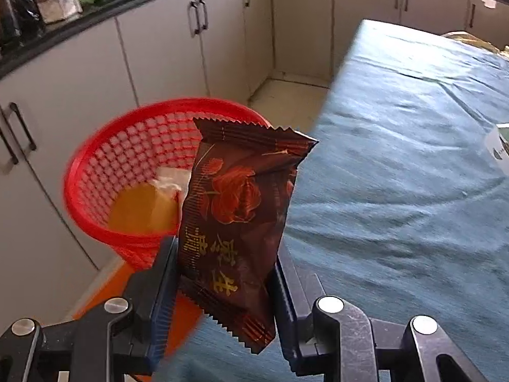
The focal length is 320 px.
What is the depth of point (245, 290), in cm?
9.3
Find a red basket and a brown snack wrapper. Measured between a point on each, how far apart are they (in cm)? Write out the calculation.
Red basket: at (123, 155), depth: about 36.7 cm
Brown snack wrapper: at (244, 174), depth: about 9.4 cm
Difference across the image: about 12.6 cm
Depth difference = 36.7 - 9.4 = 27.3 cm
Distance = sqrt(difference across the image^2 + depth difference^2) = sqrt(12.6^2 + 27.3^2) = 30.1 cm
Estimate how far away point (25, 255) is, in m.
0.669
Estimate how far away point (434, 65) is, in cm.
42.2
